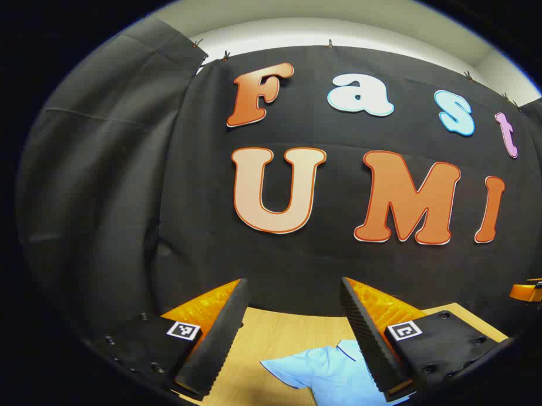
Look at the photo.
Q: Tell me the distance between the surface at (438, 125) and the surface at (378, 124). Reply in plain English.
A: About 25.8 centimeters.
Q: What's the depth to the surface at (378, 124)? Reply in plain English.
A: That's 50.0 centimeters.
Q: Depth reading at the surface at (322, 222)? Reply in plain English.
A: Estimated at 57.7 centimeters.
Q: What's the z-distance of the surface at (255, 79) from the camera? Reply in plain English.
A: Roughly 66.0 centimeters from the viewpoint.
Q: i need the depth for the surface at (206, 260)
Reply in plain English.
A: I'd estimate 70.9 centimeters.
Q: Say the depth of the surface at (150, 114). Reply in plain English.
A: 54.1 centimeters from the camera.
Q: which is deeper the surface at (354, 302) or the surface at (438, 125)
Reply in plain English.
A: the surface at (438, 125)
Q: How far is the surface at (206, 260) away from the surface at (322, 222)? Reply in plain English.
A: About 49.2 centimeters apart.
